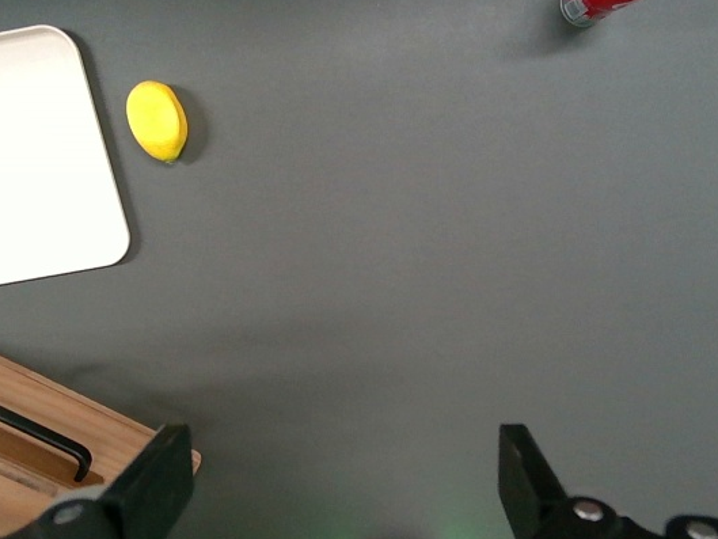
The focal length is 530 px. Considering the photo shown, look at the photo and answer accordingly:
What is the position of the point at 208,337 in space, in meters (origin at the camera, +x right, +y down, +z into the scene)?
(-0.185, 0.083, 0.651)

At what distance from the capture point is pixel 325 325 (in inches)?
25.46

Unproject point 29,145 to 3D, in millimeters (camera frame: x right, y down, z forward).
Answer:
(-374, -140, 594)

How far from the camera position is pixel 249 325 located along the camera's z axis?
2.123 ft

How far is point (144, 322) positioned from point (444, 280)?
37.0 cm

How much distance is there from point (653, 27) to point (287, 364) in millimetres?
579

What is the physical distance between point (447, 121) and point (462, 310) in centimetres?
22.6

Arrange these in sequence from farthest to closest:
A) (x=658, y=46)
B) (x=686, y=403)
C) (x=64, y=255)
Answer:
(x=686, y=403) > (x=64, y=255) > (x=658, y=46)

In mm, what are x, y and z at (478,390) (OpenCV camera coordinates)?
(152, 154, 667)

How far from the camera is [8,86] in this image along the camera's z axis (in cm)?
58.0

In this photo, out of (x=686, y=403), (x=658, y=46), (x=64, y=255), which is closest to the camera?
(x=658, y=46)

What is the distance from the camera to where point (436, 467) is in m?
0.694

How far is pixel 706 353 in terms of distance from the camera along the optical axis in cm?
65.5

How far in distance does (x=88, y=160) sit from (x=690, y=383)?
0.788 m

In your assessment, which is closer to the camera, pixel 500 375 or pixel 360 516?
pixel 500 375

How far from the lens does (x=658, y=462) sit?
0.692 metres

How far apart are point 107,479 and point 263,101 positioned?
445 mm

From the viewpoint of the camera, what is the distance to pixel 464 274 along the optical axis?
0.631m

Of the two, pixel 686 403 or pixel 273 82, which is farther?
pixel 686 403

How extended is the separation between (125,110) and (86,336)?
0.913 feet

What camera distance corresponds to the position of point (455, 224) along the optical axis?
617 mm

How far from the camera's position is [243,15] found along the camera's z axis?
0.563m

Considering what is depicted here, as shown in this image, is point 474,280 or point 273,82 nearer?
point 273,82
